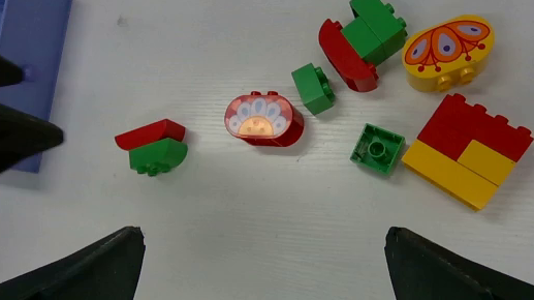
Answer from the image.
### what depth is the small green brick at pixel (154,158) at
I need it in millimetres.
Approx. 378 millimetres

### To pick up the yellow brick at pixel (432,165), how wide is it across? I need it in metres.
Approx. 0.020 metres

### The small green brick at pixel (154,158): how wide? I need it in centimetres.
Approx. 2.9 centimetres

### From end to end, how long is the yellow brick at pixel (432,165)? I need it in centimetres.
Approx. 6.1 centimetres

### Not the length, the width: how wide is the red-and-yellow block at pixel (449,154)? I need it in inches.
Approx. 2.4 inches

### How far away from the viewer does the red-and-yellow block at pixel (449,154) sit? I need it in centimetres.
Approx. 28.1 centimetres

